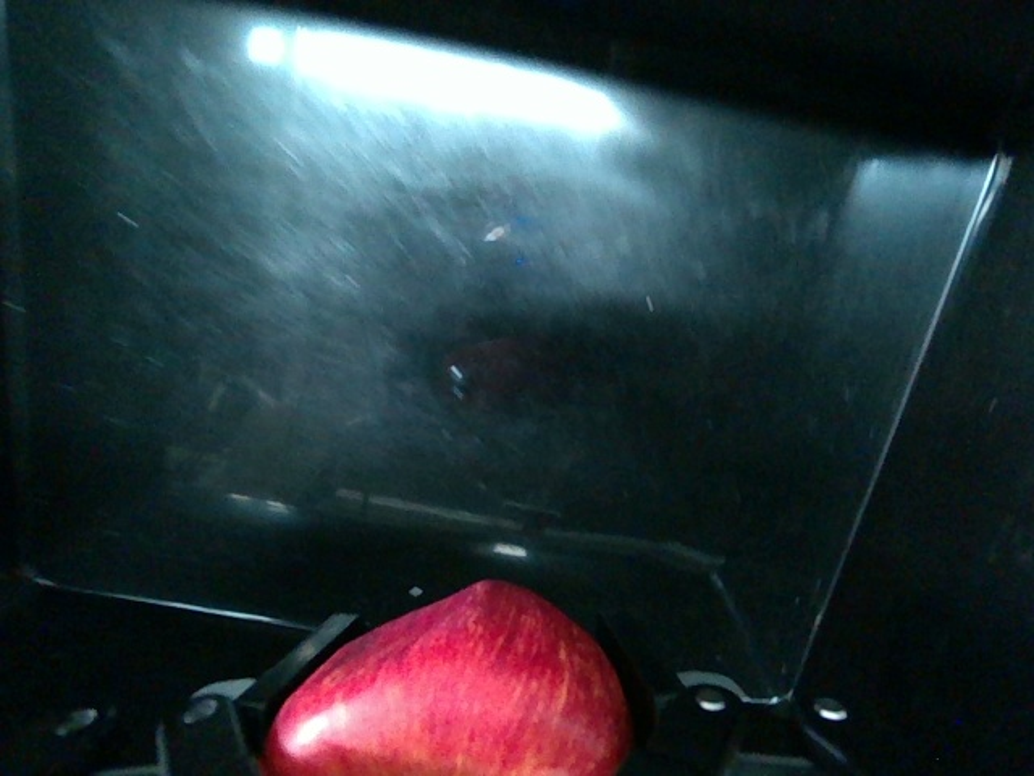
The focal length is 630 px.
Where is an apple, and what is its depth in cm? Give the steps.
Pixel: (482, 683)
Endpoints: (309, 678), (617, 678)
Size in the image = 617 - 309 = 308 px
True size ~ 5.8 cm
Distance = focal length * true size / size in the image = 630 * 5.8 / 308 = 11.9 cm
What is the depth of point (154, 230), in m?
0.204
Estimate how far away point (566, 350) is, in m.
0.215
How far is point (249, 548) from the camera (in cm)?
24.3
